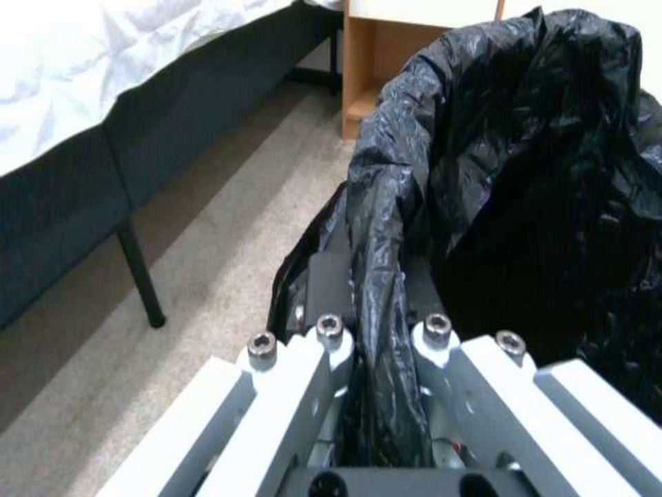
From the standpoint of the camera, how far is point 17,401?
533 millimetres

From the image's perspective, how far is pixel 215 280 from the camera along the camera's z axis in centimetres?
69.8

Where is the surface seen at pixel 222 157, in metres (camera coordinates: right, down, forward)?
(-0.327, -0.206, 1.019)

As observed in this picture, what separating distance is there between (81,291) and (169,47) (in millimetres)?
448

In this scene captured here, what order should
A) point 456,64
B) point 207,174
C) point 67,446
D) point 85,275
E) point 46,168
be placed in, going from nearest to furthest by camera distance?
point 456,64 < point 46,168 < point 67,446 < point 85,275 < point 207,174

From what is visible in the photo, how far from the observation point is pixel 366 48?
3.695 ft

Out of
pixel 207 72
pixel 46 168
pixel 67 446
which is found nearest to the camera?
pixel 46 168

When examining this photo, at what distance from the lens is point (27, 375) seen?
0.56 metres

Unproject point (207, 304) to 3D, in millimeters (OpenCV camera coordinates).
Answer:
(-242, 81, 661)

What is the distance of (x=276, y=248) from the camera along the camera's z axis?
0.76m

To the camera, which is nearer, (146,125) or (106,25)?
(106,25)

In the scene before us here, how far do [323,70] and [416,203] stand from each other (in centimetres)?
134.8

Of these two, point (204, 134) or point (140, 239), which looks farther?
point (140, 239)

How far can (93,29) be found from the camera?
33.9cm

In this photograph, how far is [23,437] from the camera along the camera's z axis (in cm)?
49.9

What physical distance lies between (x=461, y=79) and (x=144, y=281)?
1.904 ft

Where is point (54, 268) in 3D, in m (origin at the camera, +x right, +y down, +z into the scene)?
(-0.341, 0.019, 0.412)

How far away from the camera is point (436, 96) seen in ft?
0.49

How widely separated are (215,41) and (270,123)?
569 millimetres

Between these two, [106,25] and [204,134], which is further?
[204,134]

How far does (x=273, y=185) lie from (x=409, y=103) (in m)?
0.81

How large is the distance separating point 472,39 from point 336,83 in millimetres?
1254

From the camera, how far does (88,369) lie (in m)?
0.57
